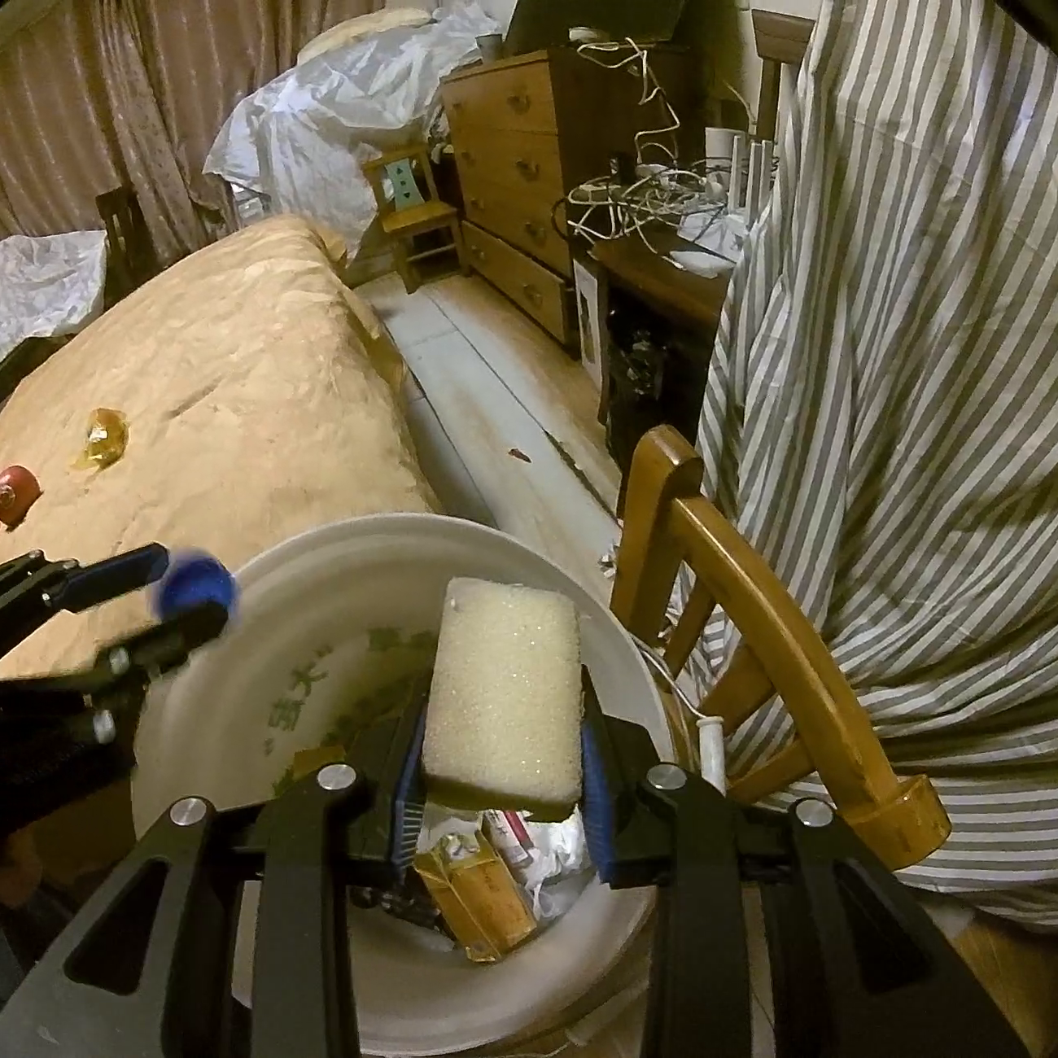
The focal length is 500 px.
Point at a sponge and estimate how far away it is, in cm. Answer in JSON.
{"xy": [500, 744], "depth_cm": 9.4}
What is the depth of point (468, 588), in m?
0.118
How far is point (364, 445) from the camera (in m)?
0.356
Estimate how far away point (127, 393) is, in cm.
53.1
